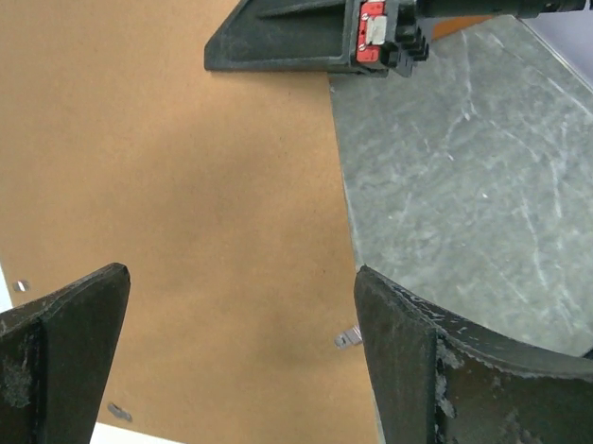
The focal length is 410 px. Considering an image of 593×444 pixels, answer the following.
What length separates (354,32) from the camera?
15.0 centimetres

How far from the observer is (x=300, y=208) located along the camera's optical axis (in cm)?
20.4

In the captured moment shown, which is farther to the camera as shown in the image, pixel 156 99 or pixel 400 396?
pixel 156 99

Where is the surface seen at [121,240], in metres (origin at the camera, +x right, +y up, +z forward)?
(-0.115, -0.012, 0.258)

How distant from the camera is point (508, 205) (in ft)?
1.841

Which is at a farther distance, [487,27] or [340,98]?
[487,27]

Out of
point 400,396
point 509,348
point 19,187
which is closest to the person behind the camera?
point 509,348

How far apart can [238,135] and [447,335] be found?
0.498 feet

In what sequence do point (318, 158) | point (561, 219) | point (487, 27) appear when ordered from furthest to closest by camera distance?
point (487, 27) > point (561, 219) > point (318, 158)

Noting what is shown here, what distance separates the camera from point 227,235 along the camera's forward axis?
0.738 feet

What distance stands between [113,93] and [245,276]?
13.3 cm

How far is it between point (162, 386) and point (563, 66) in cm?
72.2

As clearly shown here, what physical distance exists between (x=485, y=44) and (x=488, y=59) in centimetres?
3.0

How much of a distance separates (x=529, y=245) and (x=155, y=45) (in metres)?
0.510

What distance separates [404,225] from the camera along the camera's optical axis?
531 millimetres

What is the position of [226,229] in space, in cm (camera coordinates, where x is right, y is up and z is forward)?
(-3.9, -0.4, 22.4)

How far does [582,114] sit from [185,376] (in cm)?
66.1

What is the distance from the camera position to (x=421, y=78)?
0.619m

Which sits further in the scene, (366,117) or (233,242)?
(366,117)

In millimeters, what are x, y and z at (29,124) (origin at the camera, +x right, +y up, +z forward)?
(-185, 68, 265)

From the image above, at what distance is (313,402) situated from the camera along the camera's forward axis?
228 mm

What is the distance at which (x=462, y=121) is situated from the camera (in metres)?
0.601

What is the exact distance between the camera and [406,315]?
100 millimetres
